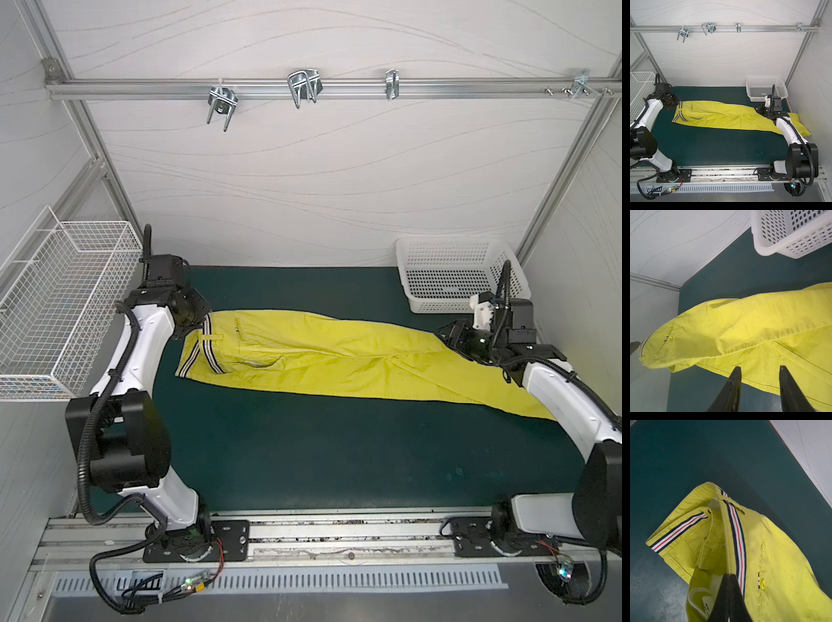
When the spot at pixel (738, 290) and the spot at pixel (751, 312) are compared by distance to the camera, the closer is the spot at pixel (751, 312).
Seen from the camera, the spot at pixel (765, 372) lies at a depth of 10.2 inches.
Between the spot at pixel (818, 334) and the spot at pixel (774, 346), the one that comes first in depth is the spot at pixel (818, 334).
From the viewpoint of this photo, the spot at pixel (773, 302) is 9.1 inches away.
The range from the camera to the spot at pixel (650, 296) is 31.6 inches.
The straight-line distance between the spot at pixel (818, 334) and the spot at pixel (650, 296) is 35.0 inches.
